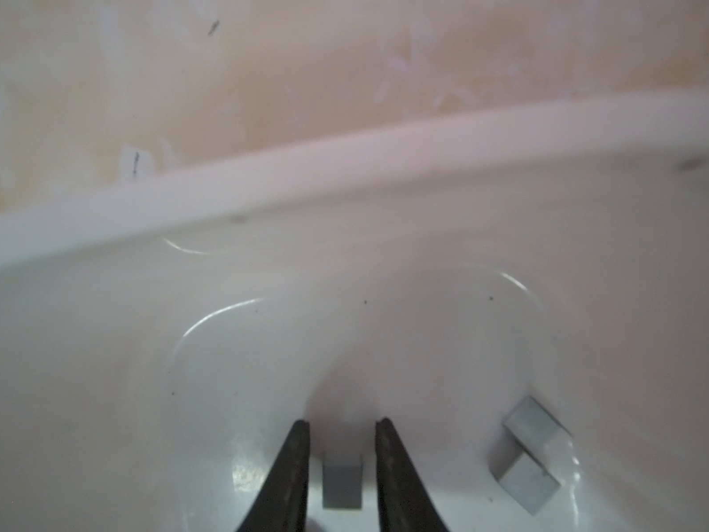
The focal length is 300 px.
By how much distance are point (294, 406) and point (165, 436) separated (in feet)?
0.15

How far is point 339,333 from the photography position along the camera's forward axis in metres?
0.09

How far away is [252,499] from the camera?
3.72 inches

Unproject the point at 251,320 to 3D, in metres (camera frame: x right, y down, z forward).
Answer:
(-0.033, 0.016, 0.092)

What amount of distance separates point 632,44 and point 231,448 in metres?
0.17

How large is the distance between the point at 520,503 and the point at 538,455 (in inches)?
0.62

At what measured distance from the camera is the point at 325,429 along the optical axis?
9.5 centimetres

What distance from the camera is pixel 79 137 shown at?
9.2 cm

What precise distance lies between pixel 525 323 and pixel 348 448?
6.7 cm

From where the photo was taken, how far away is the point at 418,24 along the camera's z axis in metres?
0.09

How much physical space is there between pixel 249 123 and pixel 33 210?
0.08m

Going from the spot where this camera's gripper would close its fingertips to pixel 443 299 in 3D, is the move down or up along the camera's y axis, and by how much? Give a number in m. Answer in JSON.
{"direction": "up", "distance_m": 0.041}

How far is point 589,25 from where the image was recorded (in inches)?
3.79

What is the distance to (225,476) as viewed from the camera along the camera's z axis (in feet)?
0.31

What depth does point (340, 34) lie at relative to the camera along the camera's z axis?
0.307 ft

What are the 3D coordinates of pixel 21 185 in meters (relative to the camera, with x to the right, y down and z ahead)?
(-0.108, -0.025, 0.092)

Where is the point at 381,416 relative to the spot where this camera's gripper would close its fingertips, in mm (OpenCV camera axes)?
(14, -6, 1)

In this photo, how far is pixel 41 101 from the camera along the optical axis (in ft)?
0.30

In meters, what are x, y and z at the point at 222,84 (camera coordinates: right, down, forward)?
(-0.042, -0.054, 0.093)

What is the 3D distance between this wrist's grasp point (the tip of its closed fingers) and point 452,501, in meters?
0.04

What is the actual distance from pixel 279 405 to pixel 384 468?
3.7cm

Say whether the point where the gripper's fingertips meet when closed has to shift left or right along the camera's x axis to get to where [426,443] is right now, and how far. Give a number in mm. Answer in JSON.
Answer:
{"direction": "right", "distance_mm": 28}
